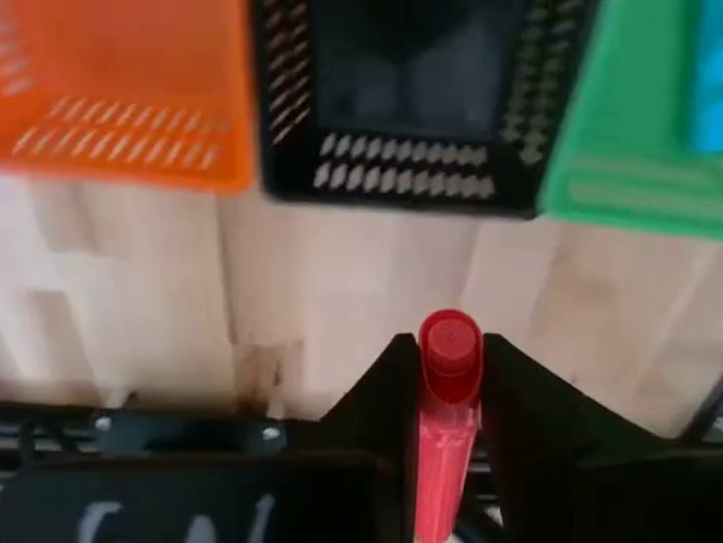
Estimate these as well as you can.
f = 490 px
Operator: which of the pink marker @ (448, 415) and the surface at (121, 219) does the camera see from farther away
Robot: The surface at (121, 219)
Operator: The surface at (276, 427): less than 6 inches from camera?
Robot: No
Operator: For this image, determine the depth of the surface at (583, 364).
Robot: 12.4 inches
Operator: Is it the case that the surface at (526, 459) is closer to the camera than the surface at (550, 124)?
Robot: Yes
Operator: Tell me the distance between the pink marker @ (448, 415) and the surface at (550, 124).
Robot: 5.2 inches
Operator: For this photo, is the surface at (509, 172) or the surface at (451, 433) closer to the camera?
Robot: The surface at (451, 433)
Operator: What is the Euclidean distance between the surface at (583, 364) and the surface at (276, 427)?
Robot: 8.2 inches
